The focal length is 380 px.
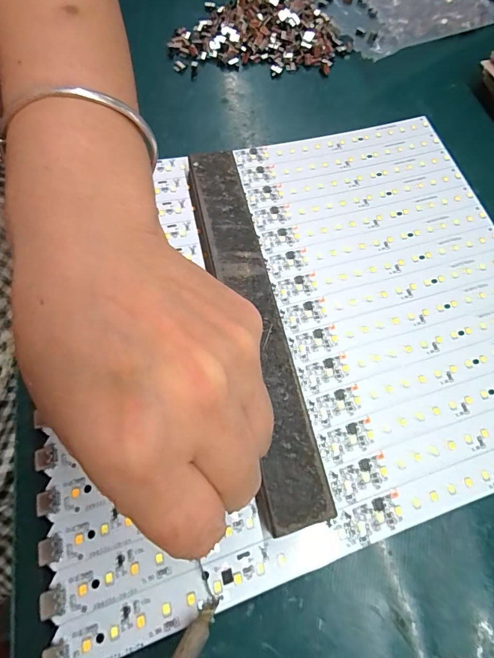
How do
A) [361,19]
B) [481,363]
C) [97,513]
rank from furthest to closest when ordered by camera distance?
[361,19] > [481,363] > [97,513]

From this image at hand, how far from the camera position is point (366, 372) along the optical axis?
218 mm

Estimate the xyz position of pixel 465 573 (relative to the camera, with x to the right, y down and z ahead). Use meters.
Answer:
(0.103, 0.109, 0.199)

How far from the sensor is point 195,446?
0.117 m

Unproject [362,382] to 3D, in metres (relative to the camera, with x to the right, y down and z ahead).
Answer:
(0.065, 0.025, 0.217)

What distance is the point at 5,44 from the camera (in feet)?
0.483

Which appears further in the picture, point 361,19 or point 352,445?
point 361,19

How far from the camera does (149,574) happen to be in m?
0.188

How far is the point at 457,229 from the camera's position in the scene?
24.2cm

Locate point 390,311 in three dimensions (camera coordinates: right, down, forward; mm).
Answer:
(88, -14, 228)

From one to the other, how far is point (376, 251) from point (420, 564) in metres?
0.162

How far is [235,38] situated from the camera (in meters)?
0.273

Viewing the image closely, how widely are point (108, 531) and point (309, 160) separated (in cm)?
24.1

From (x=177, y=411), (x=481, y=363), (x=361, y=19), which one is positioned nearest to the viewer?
(x=177, y=411)

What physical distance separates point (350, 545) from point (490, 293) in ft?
0.533

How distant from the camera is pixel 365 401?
21.4 centimetres

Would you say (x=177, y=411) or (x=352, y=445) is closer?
(x=177, y=411)

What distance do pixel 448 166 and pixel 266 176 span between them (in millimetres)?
137

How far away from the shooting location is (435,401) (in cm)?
21.6

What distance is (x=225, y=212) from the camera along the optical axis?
8.67 inches

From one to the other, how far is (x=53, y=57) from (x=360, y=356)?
8.25 inches
